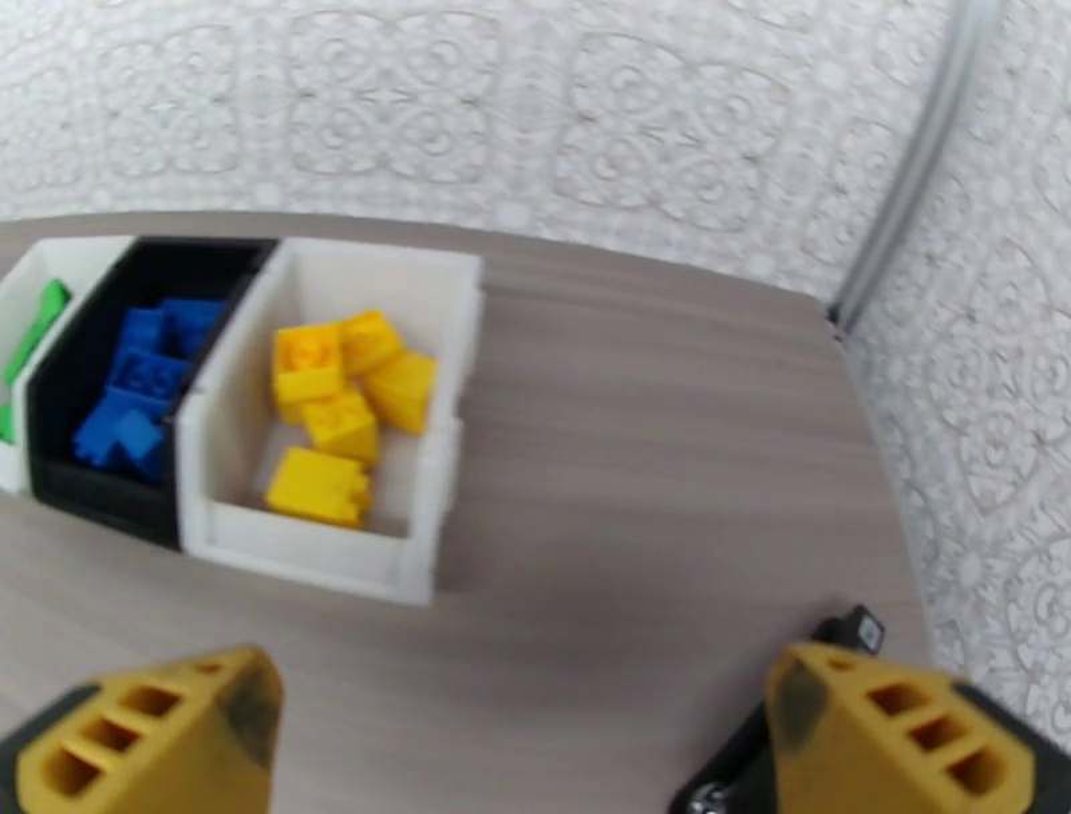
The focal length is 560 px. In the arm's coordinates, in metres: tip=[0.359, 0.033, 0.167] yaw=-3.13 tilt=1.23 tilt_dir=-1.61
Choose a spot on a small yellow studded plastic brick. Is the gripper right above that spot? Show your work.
Small yellow studded plastic brick: at (307, 360)
Spot straight below the gripper: (498, 770)
Gap right in the picture ~ -0.101 m
Gap up in the picture ~ 0.165 m
Picture right, in the arm's axes = (cos(yaw), sin(yaw)) = (cos(-3.13), sin(-3.13)) = (-1.000, -0.012)
Picture up, in the arm's axes = (-sin(yaw), cos(yaw)) = (0.012, -1.000)
Move = gap right * picture right + gap up * picture up = -0.101 * (-1.000, -0.012) + 0.165 * (0.012, -1.000) = (0.103, -0.164) m
New position = tip + move = (0.359, 0.033) + (0.103, -0.164) = (0.462, -0.131) m
Length of the move = sqrt(0.103**2 + (-0.164)**2) = 0.194 m
Lined up (within 0.02 m)? 0.194 >= 0.02, so no
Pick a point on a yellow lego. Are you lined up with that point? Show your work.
Yellow lego: at (317, 487)
Spot straight below the gripper: (498, 770)
Gap right in the picture ~ -0.090 m
Gap up in the picture ~ 0.117 m
Picture right, in the arm's axes = (cos(yaw), sin(yaw)) = (cos(-3.13), sin(-3.13)) = (-1.000, -0.012)
Picture up, in the arm's axes = (-sin(yaw), cos(yaw)) = (0.012, -1.000)
Move = gap right * picture right + gap up * picture up = -0.090 * (-1.000, -0.012) + 0.117 * (0.012, -1.000) = (0.091, -0.116) m
New position = tip + move = (0.359, 0.033) + (0.091, -0.116) = (0.450, -0.083) m
Length of the move = sqrt(0.091**2 + (-0.116)**2) = 0.147 m
Lined up (within 0.02 m)? 0.147 >= 0.02, so no
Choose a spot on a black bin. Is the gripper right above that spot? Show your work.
Black bin: at (158, 267)
Spot straight below the gripper: (498, 770)
Gap right in the picture ~ -0.238 m
Gap up in the picture ~ 0.246 m
Picture right, in the arm's axes = (cos(yaw), sin(yaw)) = (cos(-3.13), sin(-3.13)) = (-1.000, -0.012)
Picture up, in the arm's axes = (-sin(yaw), cos(yaw)) = (0.012, -1.000)
Move = gap right * picture right + gap up * picture up = -0.238 * (-1.000, -0.012) + 0.246 * (0.012, -1.000) = (0.241, -0.243) m
New position = tip + move = (0.359, 0.033) + (0.241, -0.243) = (0.600, -0.210) m
Length of the move = sqrt(0.241**2 + (-0.243)**2) = 0.342 m
Lined up (within 0.02 m)? 0.342 >= 0.02, so no
